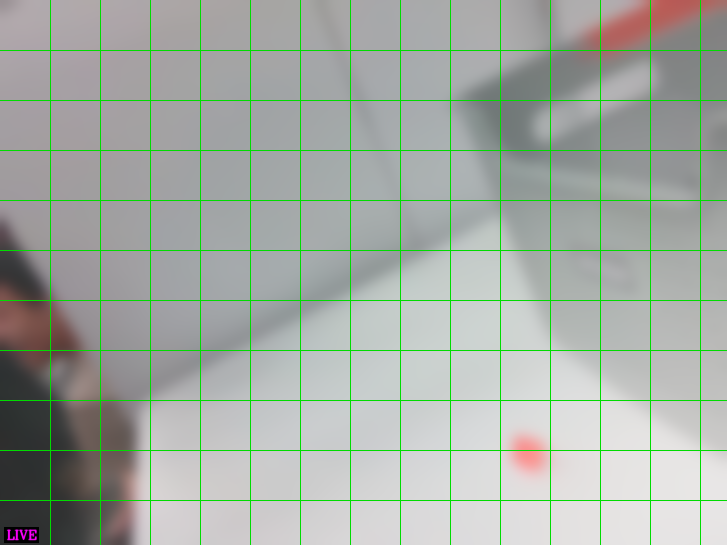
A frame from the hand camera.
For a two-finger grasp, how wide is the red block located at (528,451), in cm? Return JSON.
{"estimate_cm": 2.0}
